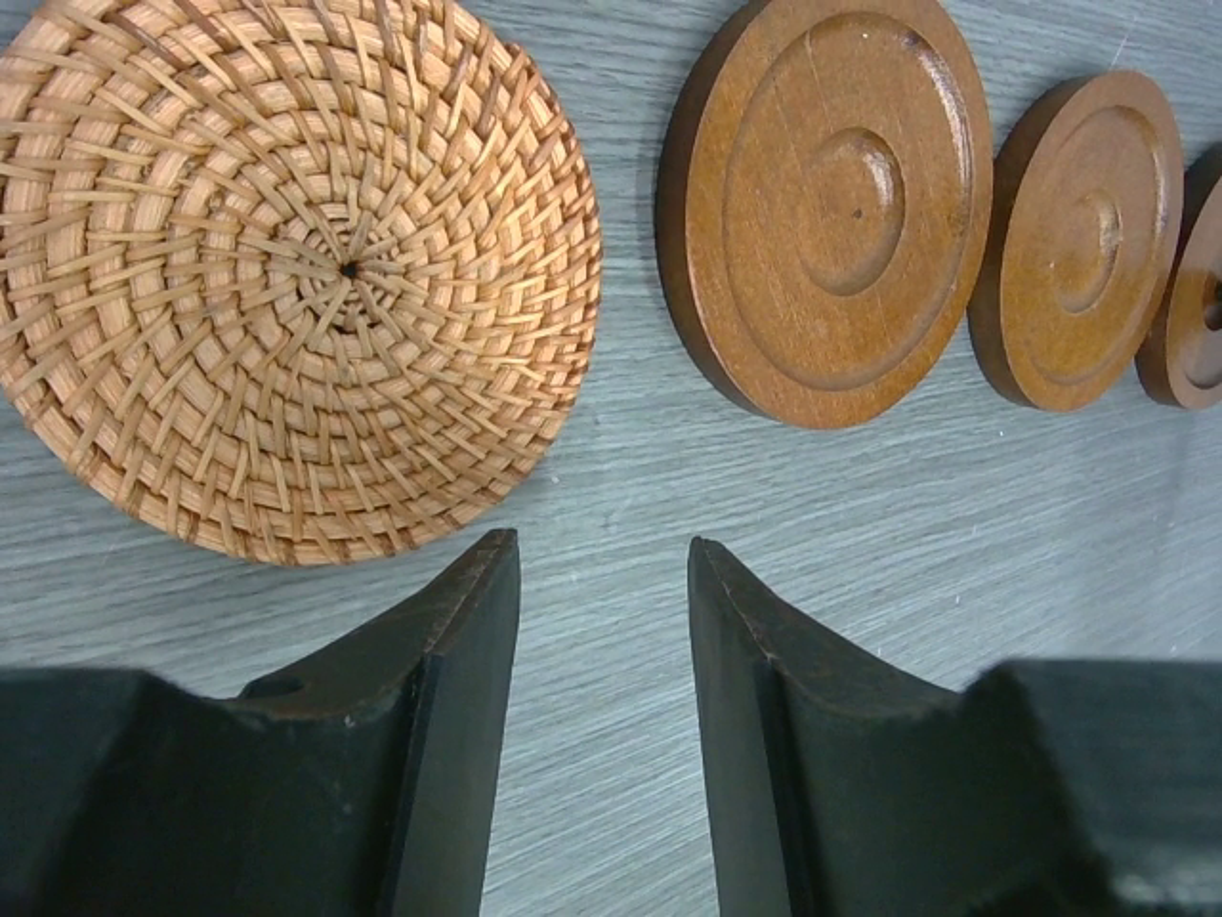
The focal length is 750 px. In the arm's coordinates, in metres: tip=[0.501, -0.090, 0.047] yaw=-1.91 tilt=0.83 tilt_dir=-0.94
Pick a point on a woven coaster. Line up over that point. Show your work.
Woven coaster: pixel (302, 243)
Spot straight below the gripper: (539, 513)
Gap right in the picture ≈ -0.049 m
Gap up in the picture ≈ 0.057 m
Picture right, in the arm's axes = (cos(yaw), sin(yaw)) = (cos(-1.91), sin(-1.91)) = (-0.333, -0.943)
Picture up, in the arm's axes = (-sin(yaw), cos(yaw)) = (0.943, -0.333)
Move = gap right × picture right + gap up × picture up = -0.049 × (-0.333, -0.943) + 0.057 × (0.943, -0.333) = (0.070, 0.027) m
Goal = tip + move = (0.501, -0.090) + (0.070, 0.027) = (0.571, -0.063) m
Length of the move = √(0.070² + 0.027²) = 0.075 m
Lined up to begin with (within 0.02 m)? 0.075 ≥ 0.02, so no
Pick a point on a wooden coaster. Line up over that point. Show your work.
Wooden coaster: pixel (825, 180)
Spot straight below the gripper: (539, 513)
Gap right in the picture ≈ 0.074 m
Gap up in the picture ≈ 0.077 m
Picture right, in the arm's axes = (cos(yaw), sin(yaw)) = (cos(-1.91), sin(-1.91)) = (-0.333, -0.943)
Picture up, in the arm's axes = (-sin(yaw), cos(yaw)) = (0.943, -0.333)
Move = gap right × picture right + gap up × picture up = 0.074 × (-0.333, -0.943) + 0.077 × (0.943, -0.333) = (0.048, -0.095) m
Goal = tip + move = (0.501, -0.090) + (0.048, -0.095) = (0.549, -0.185) m
Length of the move = √(0.048² + (-0.095)²) = 0.106 m
Lined up to begin with (within 0.02 m)? 0.106 ≥ 0.02, so no
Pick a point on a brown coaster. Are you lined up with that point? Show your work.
Brown coaster: pixel (1180, 352)
Spot straight below the gripper: (539, 513)
Gap right in the picture ≈ 0.282 m
Gap up in the picture ≈ 0.028 m
Picture right, in the arm's axes = (cos(yaw), sin(yaw)) = (cos(-1.91), sin(-1.91)) = (-0.333, -0.943)
Picture up, in the arm's axes = (-sin(yaw), cos(yaw)) = (0.943, -0.333)
Move = gap right × picture right + gap up × picture up = 0.282 × (-0.333, -0.943) + 0.028 × (0.943, -0.333) = (-0.068, -0.275) m
Goal = tip + move = (0.501, -0.090) + (-0.068, -0.275) = (0.433, -0.365) m
Length of the move = √((-0.068)² + (-0.275)²) = 0.283 m
Lined up (within 0.02 m)? 0.283 ≥ 0.02, so no
